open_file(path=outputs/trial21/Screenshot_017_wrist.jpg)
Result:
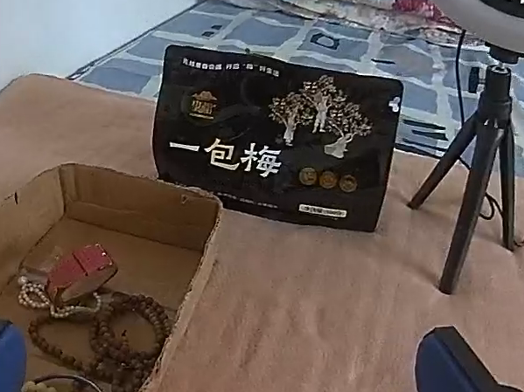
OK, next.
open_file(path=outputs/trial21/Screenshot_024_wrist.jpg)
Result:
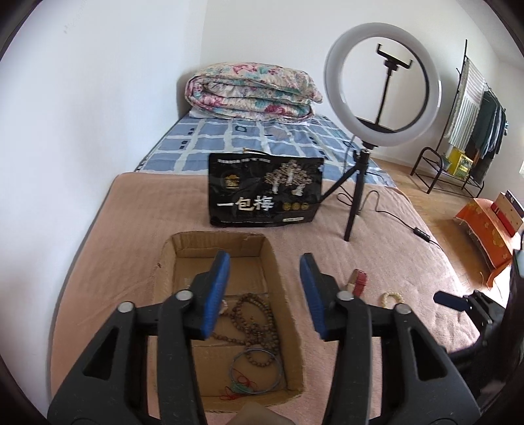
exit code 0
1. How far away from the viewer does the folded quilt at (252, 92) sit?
94.7 centimeters
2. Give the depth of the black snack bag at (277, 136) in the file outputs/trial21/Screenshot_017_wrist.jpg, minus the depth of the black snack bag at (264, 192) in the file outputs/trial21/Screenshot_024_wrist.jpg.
11.7 centimeters
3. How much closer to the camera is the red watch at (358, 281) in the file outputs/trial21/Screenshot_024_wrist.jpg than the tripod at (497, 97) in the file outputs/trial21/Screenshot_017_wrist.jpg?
13.2 centimeters
